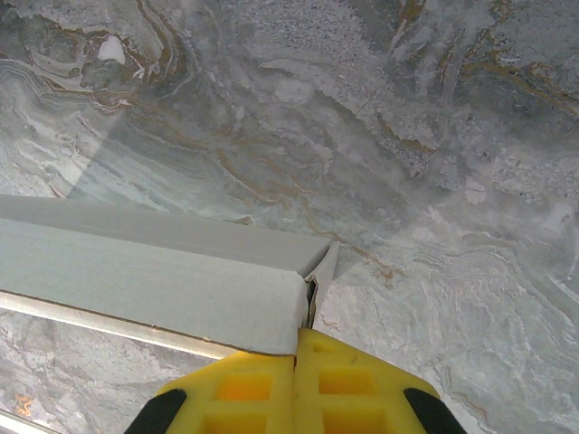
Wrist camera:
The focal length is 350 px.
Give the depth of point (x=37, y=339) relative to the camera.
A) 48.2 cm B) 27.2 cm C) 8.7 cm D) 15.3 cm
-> B)
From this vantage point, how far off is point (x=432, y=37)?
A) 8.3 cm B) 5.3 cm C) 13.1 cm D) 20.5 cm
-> D)
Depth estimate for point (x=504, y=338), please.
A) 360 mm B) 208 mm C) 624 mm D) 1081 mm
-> B)
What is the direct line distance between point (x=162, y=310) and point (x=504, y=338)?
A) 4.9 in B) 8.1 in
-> B)
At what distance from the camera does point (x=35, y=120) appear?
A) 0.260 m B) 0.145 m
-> A)
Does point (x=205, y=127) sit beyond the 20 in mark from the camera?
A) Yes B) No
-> B)
